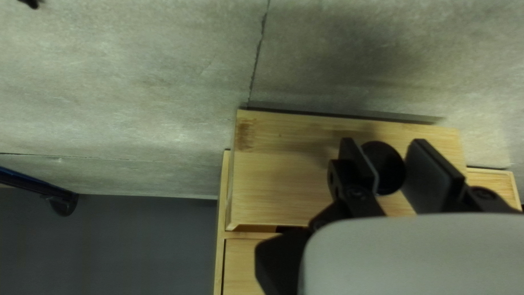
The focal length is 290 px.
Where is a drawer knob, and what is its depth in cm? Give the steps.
Location: (389, 163)
Edges: (378, 141), (395, 191)
Size in pixels = sqrt((395 - 378)^2 + (191 - 141)^2) = 53 px
Actual size ≈ 2.9 cm
Depth = focal length * actual size / size in pixels = 290 * 2.9 / 53 = 15.9 cm
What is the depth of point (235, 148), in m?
0.169
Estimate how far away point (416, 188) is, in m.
0.145
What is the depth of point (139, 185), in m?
0.507
